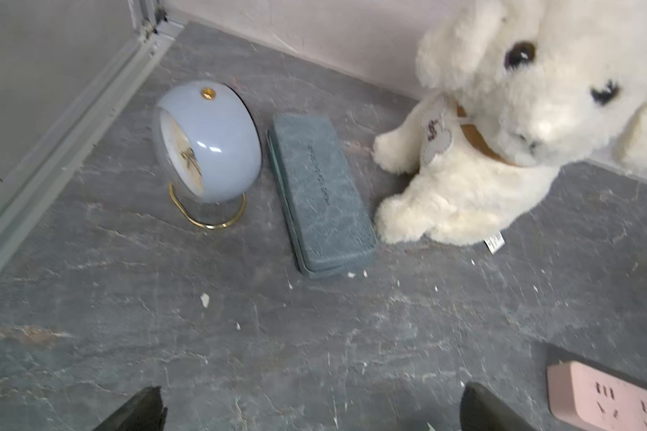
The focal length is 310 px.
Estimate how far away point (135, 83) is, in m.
0.335
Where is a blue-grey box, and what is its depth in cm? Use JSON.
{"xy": [331, 233], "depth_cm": 26.1}
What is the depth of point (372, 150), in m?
0.362
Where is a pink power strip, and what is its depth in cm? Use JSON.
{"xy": [595, 401], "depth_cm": 25.0}
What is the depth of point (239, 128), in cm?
21.9
